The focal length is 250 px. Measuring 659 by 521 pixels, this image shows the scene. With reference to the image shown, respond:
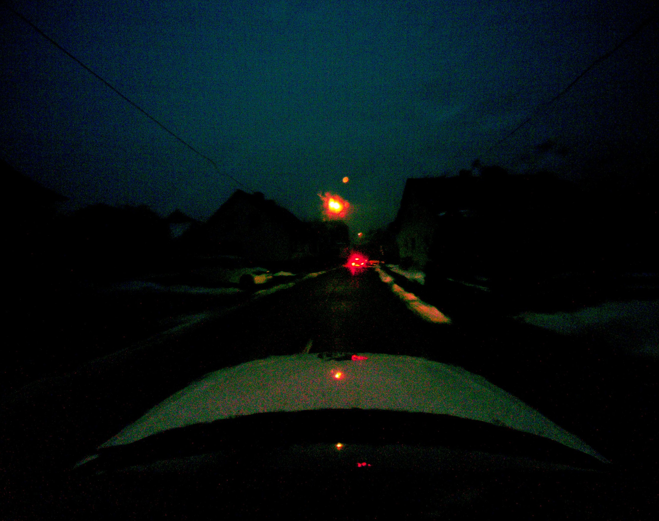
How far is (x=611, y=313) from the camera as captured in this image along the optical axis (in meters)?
5.10

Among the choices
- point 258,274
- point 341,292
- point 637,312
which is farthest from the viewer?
point 258,274

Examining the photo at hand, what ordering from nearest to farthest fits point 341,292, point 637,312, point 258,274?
point 637,312
point 341,292
point 258,274

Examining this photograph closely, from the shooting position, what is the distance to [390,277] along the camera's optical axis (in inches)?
628

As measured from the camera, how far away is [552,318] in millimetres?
5172

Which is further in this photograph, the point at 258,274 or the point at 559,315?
the point at 258,274

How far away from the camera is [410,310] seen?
7.03 metres

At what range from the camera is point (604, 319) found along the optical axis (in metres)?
4.91

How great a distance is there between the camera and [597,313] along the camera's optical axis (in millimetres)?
5180

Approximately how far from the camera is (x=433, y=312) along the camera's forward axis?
6.08 metres

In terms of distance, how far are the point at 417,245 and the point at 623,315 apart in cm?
1893

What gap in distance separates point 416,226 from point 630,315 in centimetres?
1917

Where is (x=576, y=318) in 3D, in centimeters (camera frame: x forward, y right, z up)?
(499, 491, -119)

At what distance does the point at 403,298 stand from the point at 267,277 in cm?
775

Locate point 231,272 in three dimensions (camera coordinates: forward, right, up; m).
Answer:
(13.29, -5.53, -0.73)

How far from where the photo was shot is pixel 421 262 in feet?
75.0

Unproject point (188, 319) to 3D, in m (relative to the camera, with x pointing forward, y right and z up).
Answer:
(6.32, -3.74, -1.52)

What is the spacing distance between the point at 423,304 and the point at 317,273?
1825cm

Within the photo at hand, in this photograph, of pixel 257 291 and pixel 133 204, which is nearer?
pixel 257 291

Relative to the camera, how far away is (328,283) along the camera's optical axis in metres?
15.2

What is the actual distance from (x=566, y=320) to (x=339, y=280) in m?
12.2

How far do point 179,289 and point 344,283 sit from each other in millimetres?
8549
